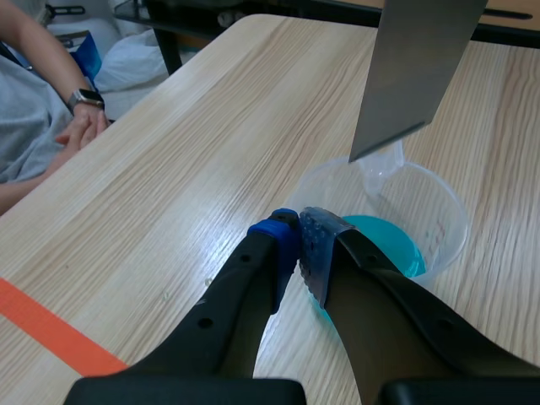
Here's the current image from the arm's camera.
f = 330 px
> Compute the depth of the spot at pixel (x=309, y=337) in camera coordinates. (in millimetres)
roughly 226mm
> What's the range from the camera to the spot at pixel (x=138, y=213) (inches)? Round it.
roughly 12in
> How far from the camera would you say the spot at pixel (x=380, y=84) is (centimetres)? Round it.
roughly 11cm
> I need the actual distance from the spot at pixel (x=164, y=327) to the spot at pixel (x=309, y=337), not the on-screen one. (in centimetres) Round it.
roughly 10cm
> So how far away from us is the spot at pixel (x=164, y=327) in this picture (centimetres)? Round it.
roughly 24cm
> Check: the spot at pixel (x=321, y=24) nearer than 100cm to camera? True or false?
true
